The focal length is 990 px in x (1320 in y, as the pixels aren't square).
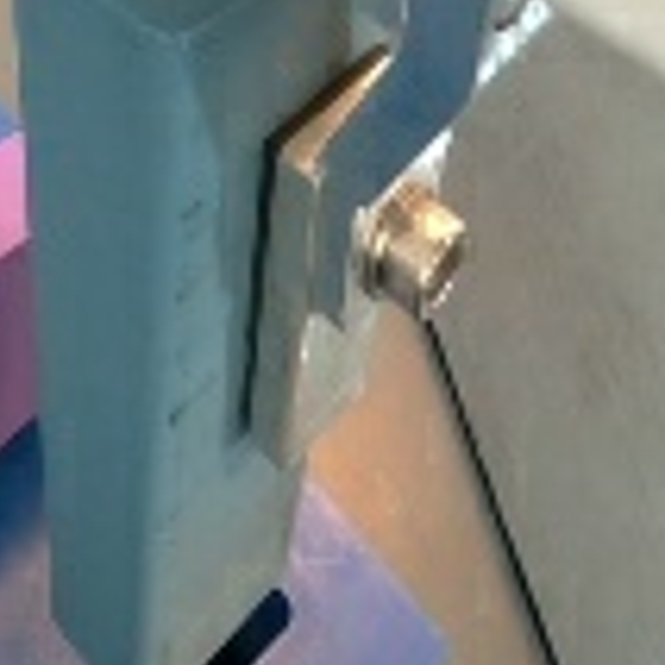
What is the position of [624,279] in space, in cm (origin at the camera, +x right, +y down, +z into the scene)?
(9.6, -1.2, 35.7)

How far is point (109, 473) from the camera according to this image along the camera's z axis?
14.9cm

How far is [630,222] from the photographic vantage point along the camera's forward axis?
365mm

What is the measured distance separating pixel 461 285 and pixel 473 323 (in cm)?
1.4

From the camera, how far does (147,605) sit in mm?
162

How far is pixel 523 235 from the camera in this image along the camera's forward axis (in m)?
0.380

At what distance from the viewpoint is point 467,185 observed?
40.0 cm

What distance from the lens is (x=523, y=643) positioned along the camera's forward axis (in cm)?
32.1

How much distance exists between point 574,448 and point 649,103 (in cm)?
10.1

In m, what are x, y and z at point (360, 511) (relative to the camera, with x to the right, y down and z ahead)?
(0.009, 0.044, 0.326)

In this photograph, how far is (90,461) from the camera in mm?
151

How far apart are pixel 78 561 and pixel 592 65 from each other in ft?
0.939

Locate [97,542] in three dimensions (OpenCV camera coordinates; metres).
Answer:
(-0.039, 0.026, 0.161)

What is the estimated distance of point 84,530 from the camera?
0.161 m

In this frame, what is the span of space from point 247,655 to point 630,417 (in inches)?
6.09

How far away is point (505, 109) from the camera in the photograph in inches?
15.97
